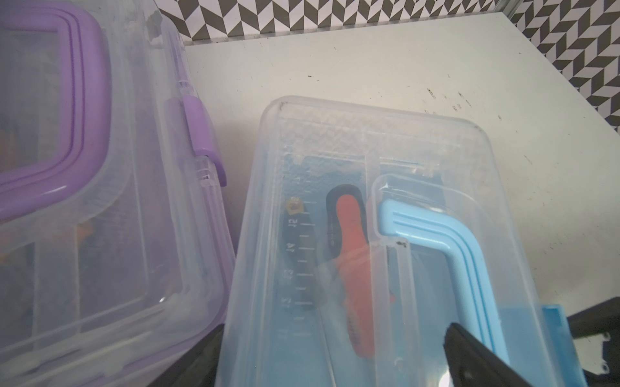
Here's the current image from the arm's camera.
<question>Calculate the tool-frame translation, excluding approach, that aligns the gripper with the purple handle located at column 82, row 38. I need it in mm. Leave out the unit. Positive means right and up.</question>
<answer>-140, 110</answer>
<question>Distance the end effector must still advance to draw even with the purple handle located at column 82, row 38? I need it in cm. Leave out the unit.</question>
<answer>9.2</answer>
